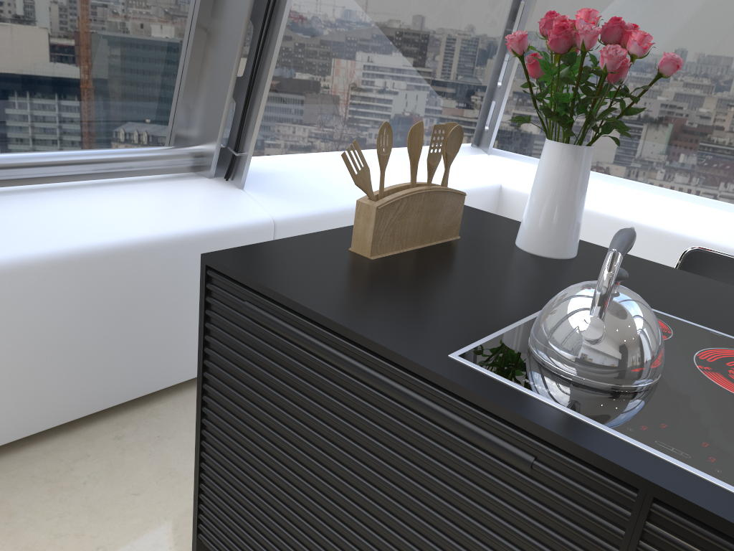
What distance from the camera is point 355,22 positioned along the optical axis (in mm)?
2882

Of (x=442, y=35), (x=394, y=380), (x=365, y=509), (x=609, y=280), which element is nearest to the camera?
(x=609, y=280)

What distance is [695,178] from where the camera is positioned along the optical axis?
3.43 meters

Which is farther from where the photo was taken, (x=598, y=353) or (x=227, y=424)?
(x=227, y=424)

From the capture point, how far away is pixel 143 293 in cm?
211

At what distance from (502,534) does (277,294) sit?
57cm

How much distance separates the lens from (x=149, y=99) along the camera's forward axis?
2.38 meters

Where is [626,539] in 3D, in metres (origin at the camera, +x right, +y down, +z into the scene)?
(0.34, 0.34, 0.82)

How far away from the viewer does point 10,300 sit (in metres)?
1.79

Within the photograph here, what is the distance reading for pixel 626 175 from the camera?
370cm

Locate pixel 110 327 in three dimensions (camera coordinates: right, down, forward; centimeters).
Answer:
(-83, 17, 206)

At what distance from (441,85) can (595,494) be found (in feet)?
10.2

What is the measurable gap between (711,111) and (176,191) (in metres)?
2.66

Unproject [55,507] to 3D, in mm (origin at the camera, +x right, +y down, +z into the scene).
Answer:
(-871, 648, 1777)

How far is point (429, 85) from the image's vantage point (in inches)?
140

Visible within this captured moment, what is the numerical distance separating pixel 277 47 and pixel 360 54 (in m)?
0.85

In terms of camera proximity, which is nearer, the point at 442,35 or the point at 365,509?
the point at 365,509

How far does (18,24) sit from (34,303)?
2.79 feet

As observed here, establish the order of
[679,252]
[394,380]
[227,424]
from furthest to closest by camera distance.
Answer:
[679,252], [227,424], [394,380]

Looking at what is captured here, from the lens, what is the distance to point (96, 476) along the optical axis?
6.28 ft

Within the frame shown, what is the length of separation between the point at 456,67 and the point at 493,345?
2.87 m

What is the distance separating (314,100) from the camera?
9.80 ft

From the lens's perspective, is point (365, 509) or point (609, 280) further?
point (365, 509)
